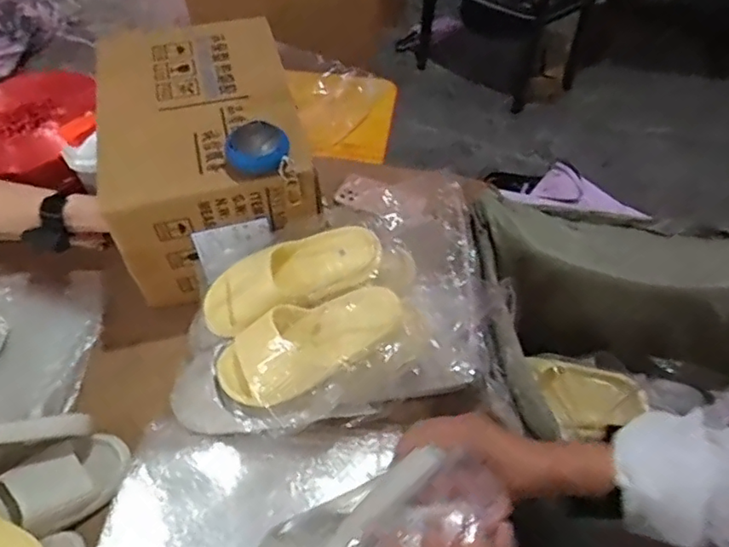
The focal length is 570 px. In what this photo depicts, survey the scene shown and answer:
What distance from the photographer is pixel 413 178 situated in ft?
3.342

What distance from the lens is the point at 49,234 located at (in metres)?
0.869

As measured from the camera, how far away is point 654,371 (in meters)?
0.908

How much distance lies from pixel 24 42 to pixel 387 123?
1.616 meters

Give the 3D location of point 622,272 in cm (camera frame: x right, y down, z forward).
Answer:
(39.8, -0.2, 88.3)

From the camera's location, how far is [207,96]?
0.822 m

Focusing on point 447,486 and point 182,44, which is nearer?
point 447,486

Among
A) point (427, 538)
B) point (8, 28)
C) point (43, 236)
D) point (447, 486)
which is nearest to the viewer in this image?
point (427, 538)

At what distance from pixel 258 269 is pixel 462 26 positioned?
5.738ft

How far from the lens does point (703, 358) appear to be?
0.862m

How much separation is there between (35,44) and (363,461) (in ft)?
6.706

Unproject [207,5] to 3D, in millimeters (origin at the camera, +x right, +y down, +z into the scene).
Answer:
(-459, -783, 1678)

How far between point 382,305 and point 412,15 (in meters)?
1.817

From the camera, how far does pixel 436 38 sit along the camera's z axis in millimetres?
2245

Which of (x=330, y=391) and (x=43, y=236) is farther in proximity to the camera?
(x=43, y=236)

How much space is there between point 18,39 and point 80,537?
1946 mm

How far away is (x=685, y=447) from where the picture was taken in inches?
18.01

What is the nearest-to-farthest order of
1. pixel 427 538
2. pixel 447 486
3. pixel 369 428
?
pixel 427 538 < pixel 447 486 < pixel 369 428

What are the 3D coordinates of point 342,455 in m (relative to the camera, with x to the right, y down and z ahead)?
(-0.028, 0.231, 0.730)

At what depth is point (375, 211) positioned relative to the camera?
964mm

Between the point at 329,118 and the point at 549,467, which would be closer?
the point at 549,467

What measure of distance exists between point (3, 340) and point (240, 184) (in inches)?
16.41

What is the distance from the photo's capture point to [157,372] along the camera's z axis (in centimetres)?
88.7
